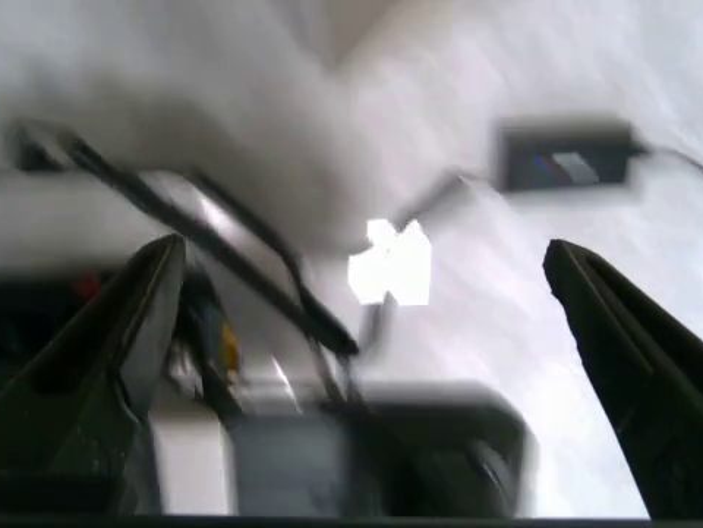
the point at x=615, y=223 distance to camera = 0.785 meters
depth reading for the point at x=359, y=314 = 0.810 meters
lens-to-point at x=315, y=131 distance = 0.730 meters
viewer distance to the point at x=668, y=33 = 0.683 meters
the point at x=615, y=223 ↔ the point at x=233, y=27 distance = 0.661 meters
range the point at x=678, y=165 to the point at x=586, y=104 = 0.184 meters
